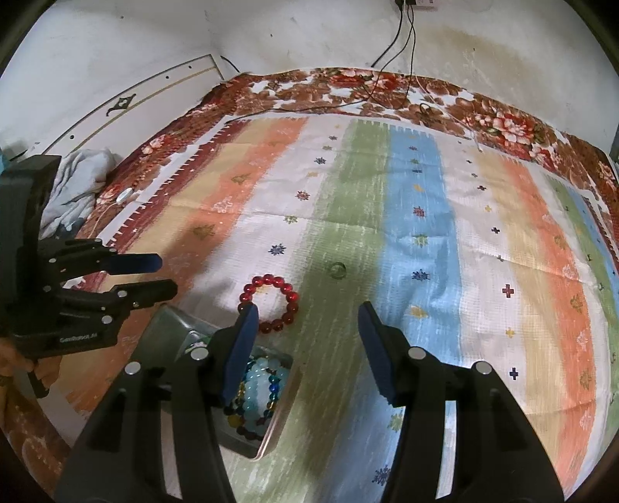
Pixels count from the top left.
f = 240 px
What's the distance between the brown floral bedspread near (348, 87) and the spot at pixel (261, 142) in centimeters? Digits only.
47.7
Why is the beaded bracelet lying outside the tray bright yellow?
It isn't yellow; the bracelet lying outside the tray is red.
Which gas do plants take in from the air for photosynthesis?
Carbon dioxide.
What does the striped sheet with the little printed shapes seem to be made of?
It seems to be made of woven fabric.
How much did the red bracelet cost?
The photo can't tell me that.
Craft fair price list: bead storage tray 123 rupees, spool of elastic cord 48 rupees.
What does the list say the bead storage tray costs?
The list says the bead storage tray costs 123 rupees.
What is the distance between the camera and the spot at pixel (223, 396) in centimeters? Digits only.
6.3
